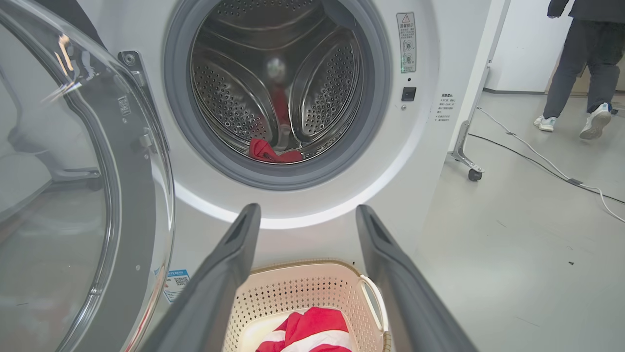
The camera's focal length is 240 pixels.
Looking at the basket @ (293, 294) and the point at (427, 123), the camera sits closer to the point at (427, 123).
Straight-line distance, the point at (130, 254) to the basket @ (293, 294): 32.2 cm.
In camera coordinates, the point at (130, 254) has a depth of 24.7 cm.
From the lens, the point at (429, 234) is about 74.0 cm away.
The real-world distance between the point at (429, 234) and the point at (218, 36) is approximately 80.1 cm.
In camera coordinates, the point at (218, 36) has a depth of 56.8 cm.
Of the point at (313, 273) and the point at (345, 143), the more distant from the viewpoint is the point at (313, 273).
